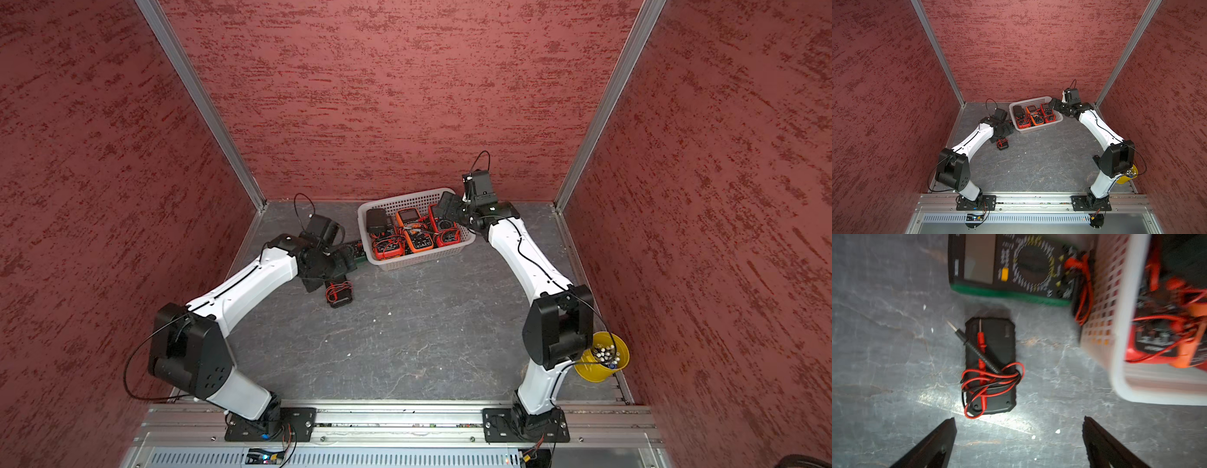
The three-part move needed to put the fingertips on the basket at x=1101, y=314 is 10.6 cm to the right, 5.0 cm up and 10.6 cm forward.
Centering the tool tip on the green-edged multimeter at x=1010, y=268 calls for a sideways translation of 1.0 cm to the left.
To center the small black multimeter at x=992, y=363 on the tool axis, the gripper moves 3.1 cm to the left and 0.1 cm up.
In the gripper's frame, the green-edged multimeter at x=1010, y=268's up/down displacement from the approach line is 9.9 cm up.
